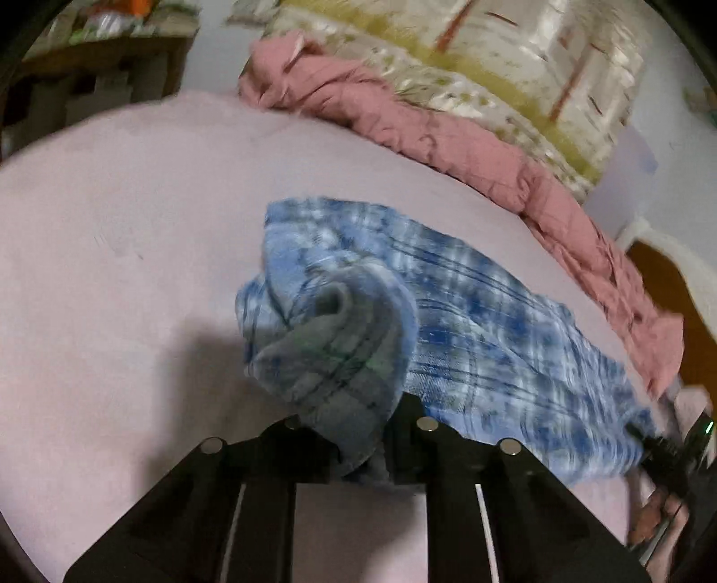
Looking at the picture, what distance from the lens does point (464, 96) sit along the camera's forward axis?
2.348 ft

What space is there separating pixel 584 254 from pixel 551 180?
0.264 metres

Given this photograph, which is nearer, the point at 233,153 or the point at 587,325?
the point at 233,153

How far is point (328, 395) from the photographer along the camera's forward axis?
82 millimetres

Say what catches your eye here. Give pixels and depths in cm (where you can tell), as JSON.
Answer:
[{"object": "rumpled pink quilt", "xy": [448, 135], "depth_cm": 64.4}, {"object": "pink bed sheet", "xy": [112, 233]}, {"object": "blue plaid garment", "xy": [493, 341]}, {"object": "wooden headboard", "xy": [663, 278]}]

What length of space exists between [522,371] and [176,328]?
22.0cm

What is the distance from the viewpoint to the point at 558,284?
48.9cm

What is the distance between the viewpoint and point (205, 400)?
0.346ft

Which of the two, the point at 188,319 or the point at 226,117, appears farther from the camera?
the point at 226,117

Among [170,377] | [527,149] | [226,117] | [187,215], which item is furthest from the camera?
[527,149]

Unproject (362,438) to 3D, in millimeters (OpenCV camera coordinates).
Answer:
(2, 43, 78)

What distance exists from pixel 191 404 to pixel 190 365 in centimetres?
2.0

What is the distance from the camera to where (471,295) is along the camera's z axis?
0.673ft

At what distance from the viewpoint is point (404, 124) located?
637 millimetres

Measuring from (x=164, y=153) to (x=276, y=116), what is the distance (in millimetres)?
366

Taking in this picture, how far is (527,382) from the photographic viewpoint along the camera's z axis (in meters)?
0.161

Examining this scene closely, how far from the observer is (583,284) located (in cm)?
60.3

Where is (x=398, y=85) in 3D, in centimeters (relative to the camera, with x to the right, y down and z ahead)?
(15.6, -79.6, 78.5)
